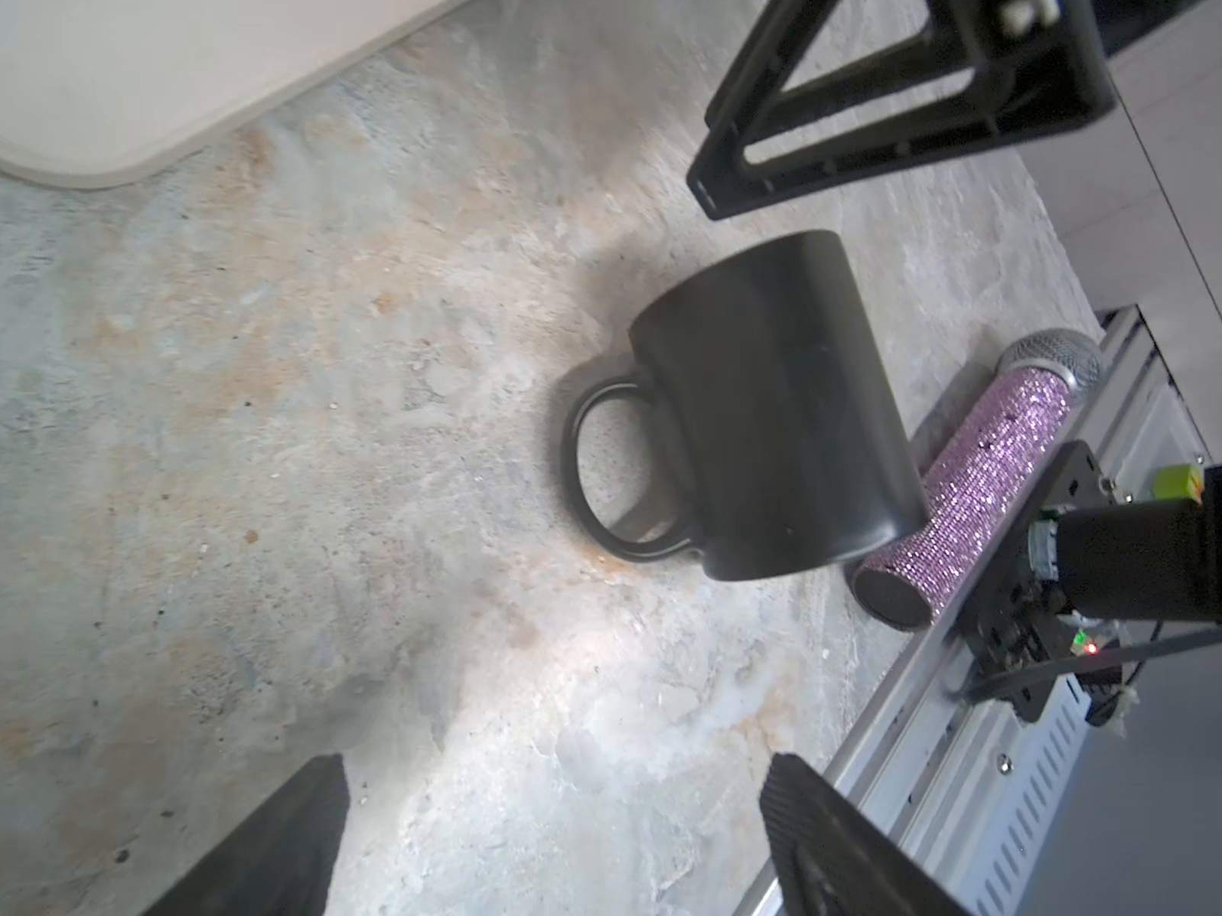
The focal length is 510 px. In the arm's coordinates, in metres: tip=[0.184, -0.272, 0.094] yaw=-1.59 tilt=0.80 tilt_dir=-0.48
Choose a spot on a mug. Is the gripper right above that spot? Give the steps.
Mug: at (761, 412)
Where the gripper would land: (453, 699)
Gap right in the image ~ 0.088 m
Gap up in the image ~ 0.088 m
Image right, in the arm's axes = (cos(yaw), sin(yaw)) = (cos(-1.59), sin(-1.59)) = (-0.019, -1.000)
Image up, in the arm's axes = (-sin(yaw), cos(yaw)) = (1.000, -0.019)
Move = gap right * image right + gap up * image up = 0.088 * (-0.019, -1.000) + 0.088 * (1.000, -0.019) = (0.086, -0.090) m
Goal = tip + move = (0.184, -0.272) + (0.086, -0.090) = (0.270, -0.362) m
Length of the move = sqrt(0.086**2 + (-0.090)**2) = 0.124 m
Lined up (within 0.02 m)? 0.124 >= 0.02, so no
